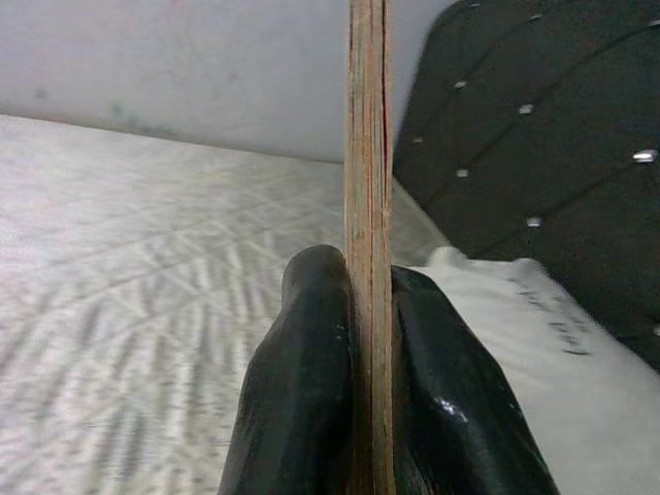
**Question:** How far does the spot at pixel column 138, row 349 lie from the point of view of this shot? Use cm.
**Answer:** 56.2 cm

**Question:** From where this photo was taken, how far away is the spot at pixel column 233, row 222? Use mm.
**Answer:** 915 mm

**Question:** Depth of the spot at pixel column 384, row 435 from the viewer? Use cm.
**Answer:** 6.9 cm

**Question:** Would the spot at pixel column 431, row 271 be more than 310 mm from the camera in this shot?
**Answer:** yep

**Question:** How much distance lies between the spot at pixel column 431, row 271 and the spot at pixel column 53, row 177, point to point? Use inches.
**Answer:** 32.2 in

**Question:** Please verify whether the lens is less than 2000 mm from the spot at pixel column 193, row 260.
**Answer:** yep

